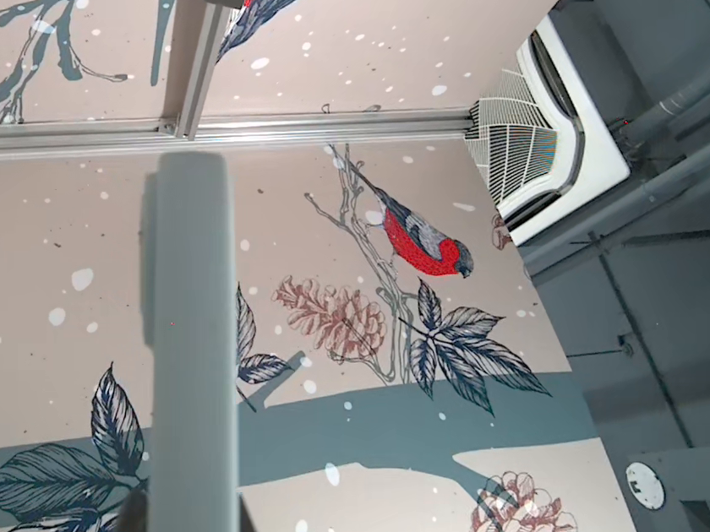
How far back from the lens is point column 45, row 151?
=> ~79.3 centimetres
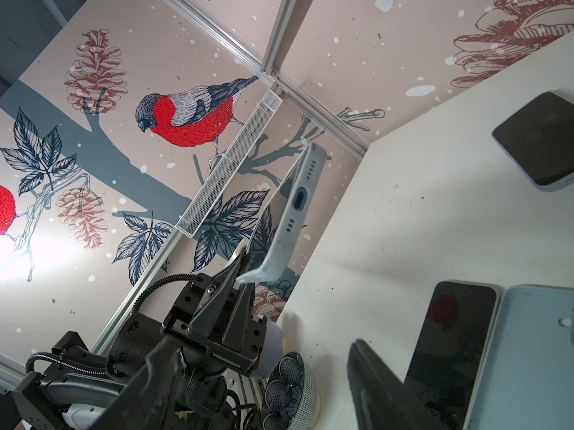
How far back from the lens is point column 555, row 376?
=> ~21.6 centimetres
